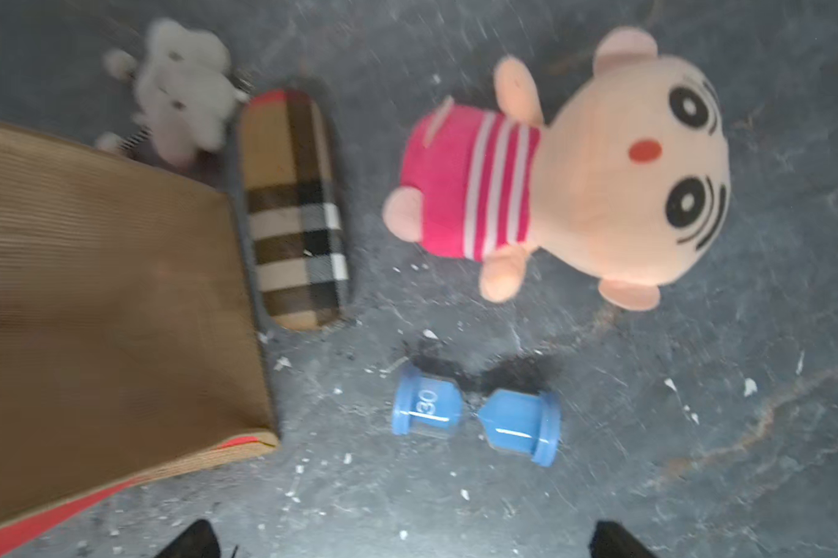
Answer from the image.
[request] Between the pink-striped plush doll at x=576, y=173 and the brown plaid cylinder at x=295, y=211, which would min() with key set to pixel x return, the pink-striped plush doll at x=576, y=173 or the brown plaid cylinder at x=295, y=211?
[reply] the brown plaid cylinder
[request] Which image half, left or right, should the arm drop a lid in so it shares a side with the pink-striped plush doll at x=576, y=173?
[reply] right
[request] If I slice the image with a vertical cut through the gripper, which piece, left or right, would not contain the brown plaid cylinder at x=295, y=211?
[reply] right
